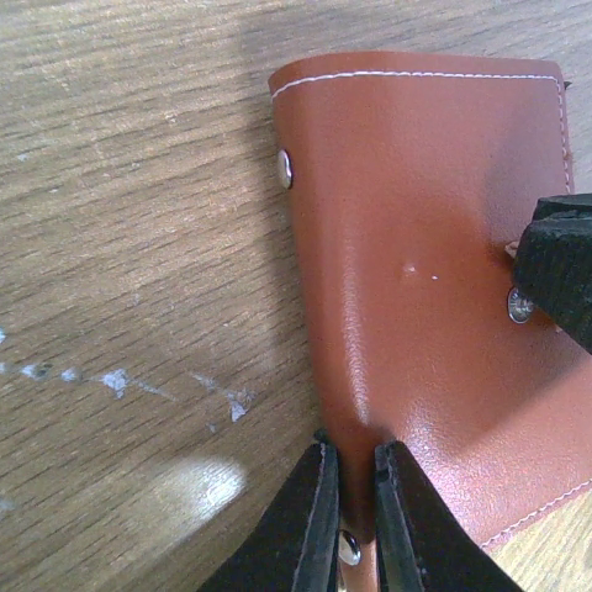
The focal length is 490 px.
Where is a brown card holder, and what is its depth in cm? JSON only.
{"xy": [424, 157], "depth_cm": 9.0}
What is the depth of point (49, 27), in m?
0.071
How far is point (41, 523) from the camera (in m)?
0.072
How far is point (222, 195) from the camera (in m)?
0.086
